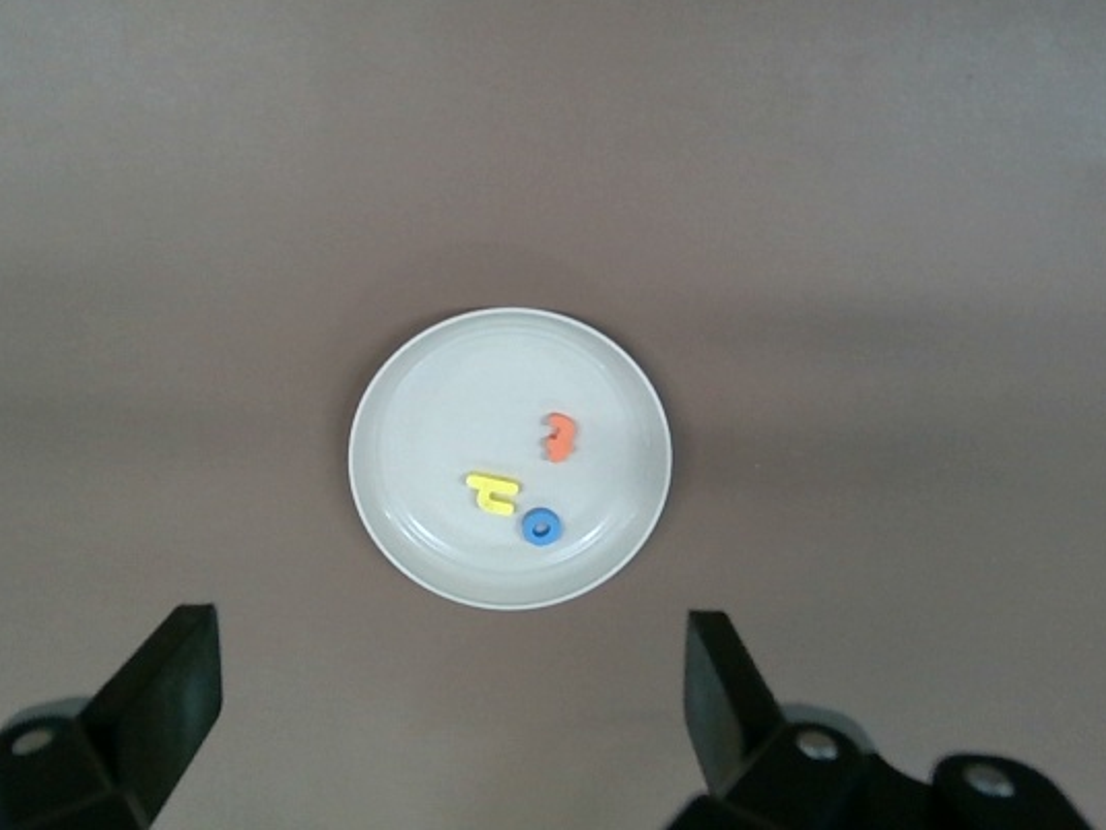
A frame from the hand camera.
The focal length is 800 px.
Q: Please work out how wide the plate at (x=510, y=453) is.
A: 7.8 inches
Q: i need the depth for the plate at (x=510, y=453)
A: 20.1 inches
